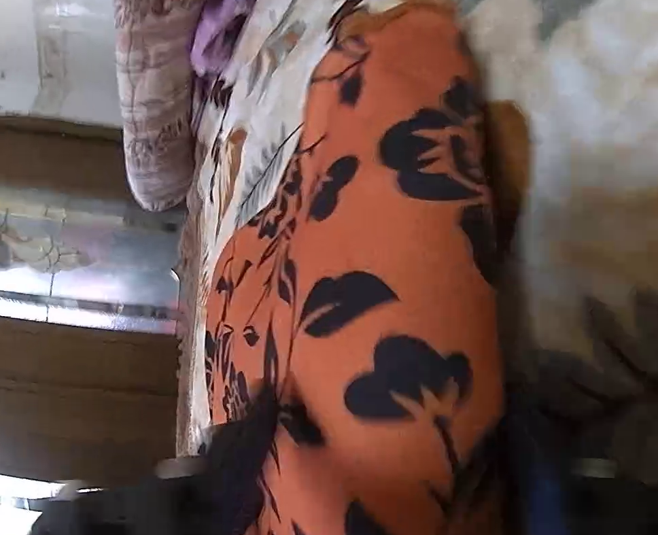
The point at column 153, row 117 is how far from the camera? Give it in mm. 593 mm
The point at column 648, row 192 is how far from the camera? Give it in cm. 9 cm
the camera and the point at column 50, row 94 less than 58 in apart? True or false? true
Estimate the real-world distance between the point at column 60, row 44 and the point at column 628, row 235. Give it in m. 1.29 m
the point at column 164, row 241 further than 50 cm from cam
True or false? true
